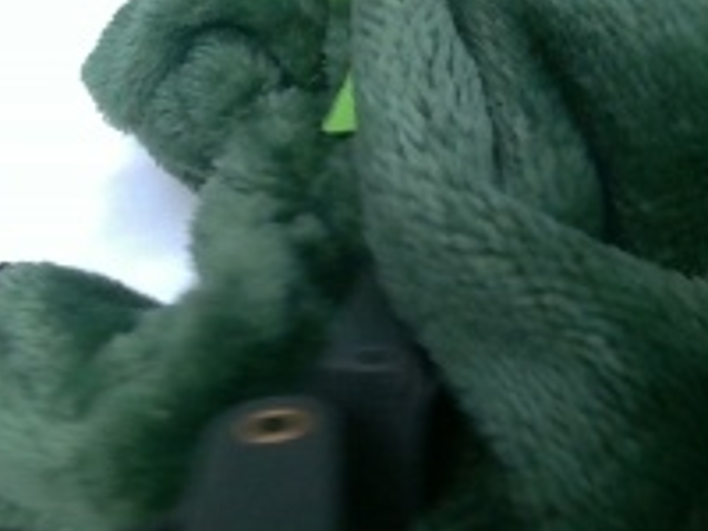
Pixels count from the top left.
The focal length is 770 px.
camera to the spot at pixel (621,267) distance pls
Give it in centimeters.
Close to 7.2 centimeters.
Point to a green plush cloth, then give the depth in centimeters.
(536,238), 7.3 centimeters
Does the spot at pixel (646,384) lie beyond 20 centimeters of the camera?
no
